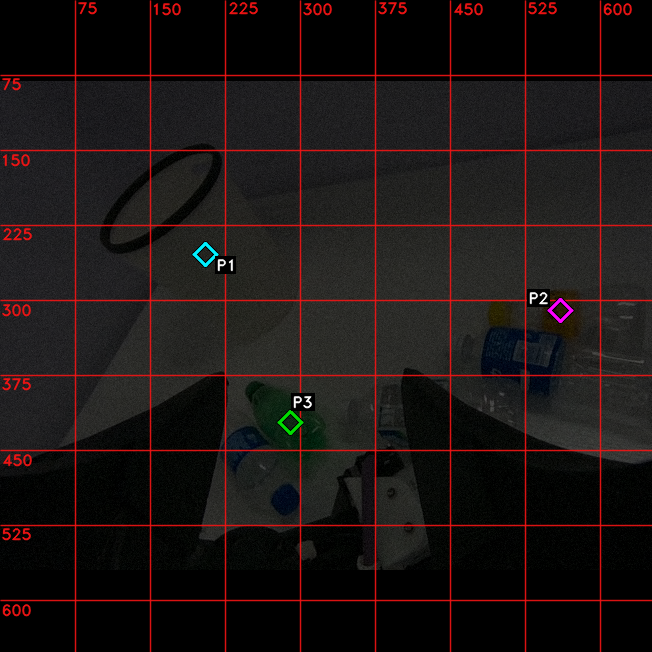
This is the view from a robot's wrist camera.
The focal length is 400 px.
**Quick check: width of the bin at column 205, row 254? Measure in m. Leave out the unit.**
0.165

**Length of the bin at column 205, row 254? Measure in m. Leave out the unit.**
0.291

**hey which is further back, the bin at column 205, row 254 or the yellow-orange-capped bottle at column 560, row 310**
bin

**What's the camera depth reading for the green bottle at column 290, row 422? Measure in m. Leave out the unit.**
0.453

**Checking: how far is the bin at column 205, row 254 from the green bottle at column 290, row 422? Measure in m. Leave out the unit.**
0.234

